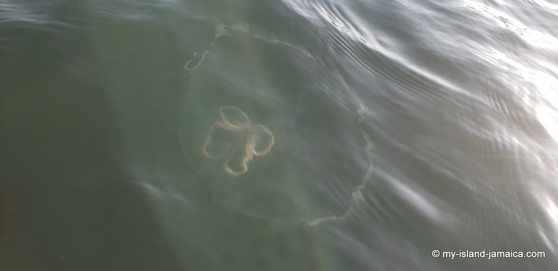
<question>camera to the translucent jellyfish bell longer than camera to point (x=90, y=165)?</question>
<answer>yes</answer>
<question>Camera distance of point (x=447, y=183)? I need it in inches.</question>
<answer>roughly 22.5 in</answer>
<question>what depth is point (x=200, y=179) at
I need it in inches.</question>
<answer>roughly 20.2 in</answer>
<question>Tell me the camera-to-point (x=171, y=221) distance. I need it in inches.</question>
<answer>roughly 18.8 in</answer>
